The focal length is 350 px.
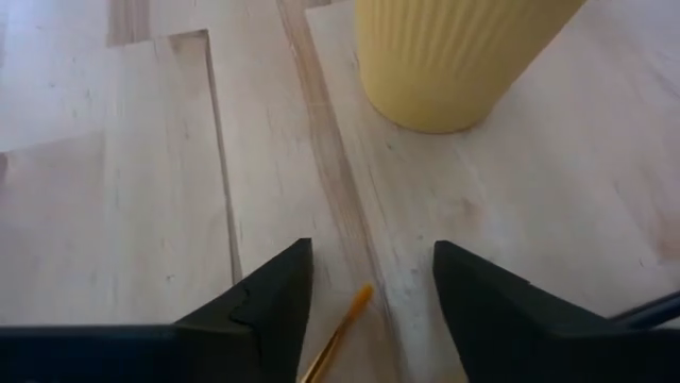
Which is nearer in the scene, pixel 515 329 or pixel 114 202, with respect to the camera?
pixel 515 329

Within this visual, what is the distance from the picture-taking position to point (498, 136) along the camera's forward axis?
4.47 inches

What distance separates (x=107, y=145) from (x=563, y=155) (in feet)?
0.488

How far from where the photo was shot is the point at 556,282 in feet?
0.308

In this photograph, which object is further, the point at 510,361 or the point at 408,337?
the point at 408,337

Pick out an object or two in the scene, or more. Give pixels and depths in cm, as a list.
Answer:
- orange-handled paintbrush [339, 332]: 9.2 cm

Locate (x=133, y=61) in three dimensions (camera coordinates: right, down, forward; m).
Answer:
(-0.076, -0.049, 0.124)

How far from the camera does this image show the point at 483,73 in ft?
0.284

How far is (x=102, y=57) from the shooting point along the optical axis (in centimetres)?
12.5

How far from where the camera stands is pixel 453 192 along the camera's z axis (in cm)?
10.7

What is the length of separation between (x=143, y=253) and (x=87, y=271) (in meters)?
0.016

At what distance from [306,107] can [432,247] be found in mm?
61

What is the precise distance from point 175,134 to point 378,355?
93mm

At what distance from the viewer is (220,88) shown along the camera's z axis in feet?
0.392

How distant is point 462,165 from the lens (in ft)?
0.360

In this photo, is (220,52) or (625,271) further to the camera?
(220,52)

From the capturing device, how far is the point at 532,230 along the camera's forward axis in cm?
10.2

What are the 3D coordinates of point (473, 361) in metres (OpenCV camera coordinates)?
(0.031, 0.039, 0.080)
